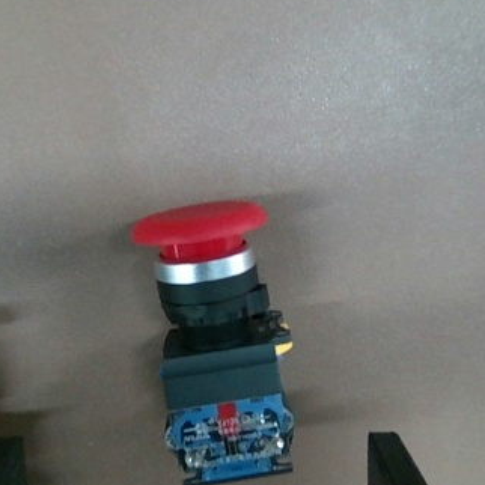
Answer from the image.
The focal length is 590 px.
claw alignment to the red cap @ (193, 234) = 0.0 cm left, then 6.0 cm up
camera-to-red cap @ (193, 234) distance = 15.4 cm
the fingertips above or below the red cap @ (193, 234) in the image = below
